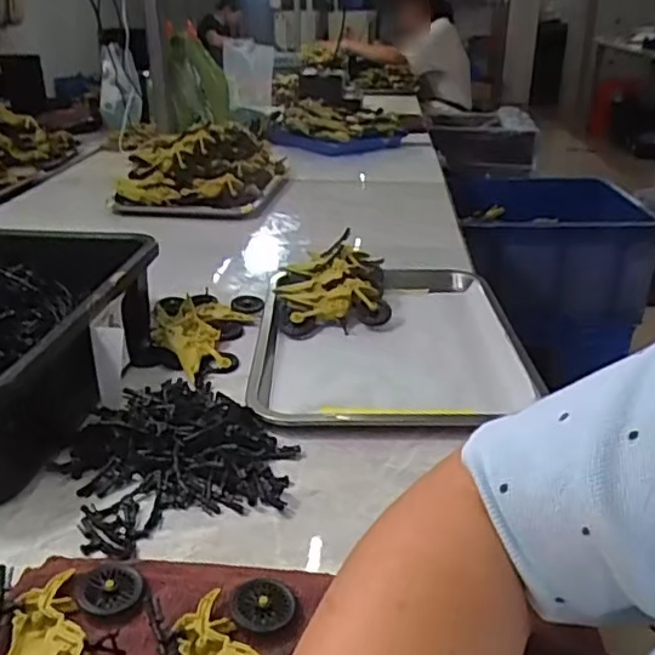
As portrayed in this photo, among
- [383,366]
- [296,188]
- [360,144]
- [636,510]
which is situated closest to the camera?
[636,510]

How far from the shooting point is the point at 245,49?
1996mm

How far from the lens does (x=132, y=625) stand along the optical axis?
0.390m

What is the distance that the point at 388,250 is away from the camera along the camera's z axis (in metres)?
1.057

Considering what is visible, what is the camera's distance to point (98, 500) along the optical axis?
19.64 inches

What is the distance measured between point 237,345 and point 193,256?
0.570 meters

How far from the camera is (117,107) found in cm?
198.5

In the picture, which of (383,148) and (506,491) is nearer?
(506,491)

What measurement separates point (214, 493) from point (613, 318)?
1.237 m

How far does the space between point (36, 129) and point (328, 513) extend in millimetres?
1380

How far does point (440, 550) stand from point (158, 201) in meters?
1.008

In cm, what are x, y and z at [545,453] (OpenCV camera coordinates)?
(8.9, 5.2, 28.3)

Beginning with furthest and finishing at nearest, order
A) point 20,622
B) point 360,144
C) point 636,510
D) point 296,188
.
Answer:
1. point 360,144
2. point 296,188
3. point 20,622
4. point 636,510

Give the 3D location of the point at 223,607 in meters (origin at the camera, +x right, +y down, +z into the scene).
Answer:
(-0.059, 0.159, 0.392)

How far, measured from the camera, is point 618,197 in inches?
81.08

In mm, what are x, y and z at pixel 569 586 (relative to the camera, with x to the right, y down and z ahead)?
(99, 106, 281)

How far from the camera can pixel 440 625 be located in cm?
26.0

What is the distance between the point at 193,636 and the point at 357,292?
460 millimetres

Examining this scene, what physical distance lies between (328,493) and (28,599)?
8.21 inches

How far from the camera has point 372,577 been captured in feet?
0.900

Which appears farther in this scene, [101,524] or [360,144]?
[360,144]

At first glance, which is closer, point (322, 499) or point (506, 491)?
point (506, 491)

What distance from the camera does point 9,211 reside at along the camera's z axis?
126.9 centimetres
